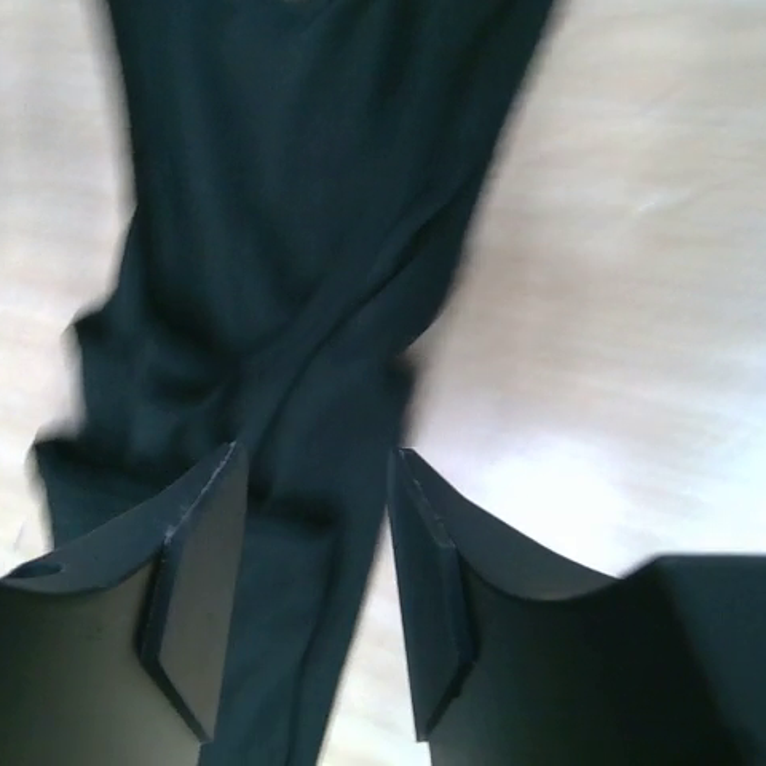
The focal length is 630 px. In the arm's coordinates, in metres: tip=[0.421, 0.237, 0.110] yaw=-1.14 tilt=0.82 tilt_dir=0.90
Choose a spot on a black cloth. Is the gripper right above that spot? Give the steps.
Black cloth: at (313, 136)
Going straight down, the gripper lands at: (429, 394)
Error right in the image ~ -0.046 m
Error up in the image ~ 0.095 m
Image right, in the arm's axes = (cos(yaw), sin(yaw)) = (cos(-1.14), sin(-1.14)) = (0.418, -0.909)
Image up, in the arm's axes = (-sin(yaw), cos(yaw)) = (0.909, 0.418)
Move = error right * image right + error up * image up = -0.046 * (0.418, -0.909) + 0.095 * (0.909, 0.418) = (0.067, 0.082) m
New position = tip + move = (0.421, 0.237) + (0.067, 0.082) = (0.488, 0.319) m
Distance to move = sqrt(0.067**2 + 0.082**2) = 0.106 m
Lined up (within 0.02 m)? 0.106 >= 0.02, so no
